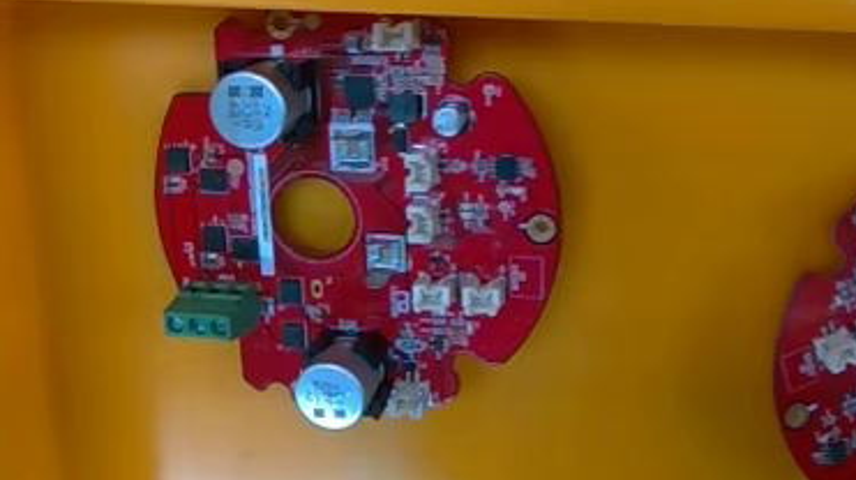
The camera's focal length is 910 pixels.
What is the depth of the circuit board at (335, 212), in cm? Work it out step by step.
Physical size: about 8.9 cm
Edge pixels: (159, 200), (559, 228)
Apparent size = sqrt((559 - 159)^2 + (228 - 200)^2) = 401 px
Distance = focal length * physical size / apparent size = 910 * 8.9 / 401 = 20.2 cm
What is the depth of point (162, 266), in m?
0.208
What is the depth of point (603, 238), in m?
0.211
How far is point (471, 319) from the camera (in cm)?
20.1
